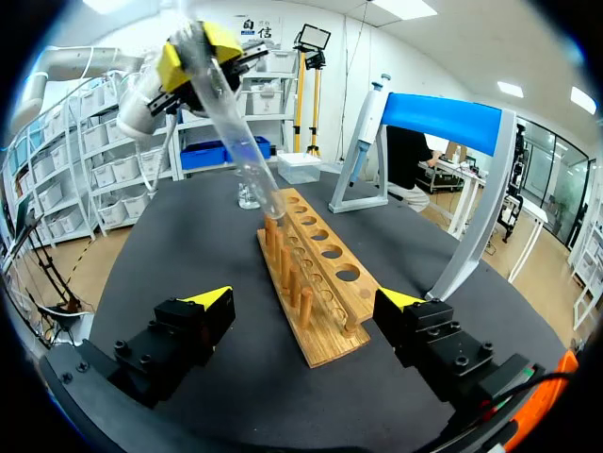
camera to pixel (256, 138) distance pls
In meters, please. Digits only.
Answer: 2.065
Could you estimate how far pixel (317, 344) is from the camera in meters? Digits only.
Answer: 0.169
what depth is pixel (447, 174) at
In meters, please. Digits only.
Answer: 2.753
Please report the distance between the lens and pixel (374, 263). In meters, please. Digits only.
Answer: 0.295
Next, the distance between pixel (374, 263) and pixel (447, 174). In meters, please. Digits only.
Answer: 3.515
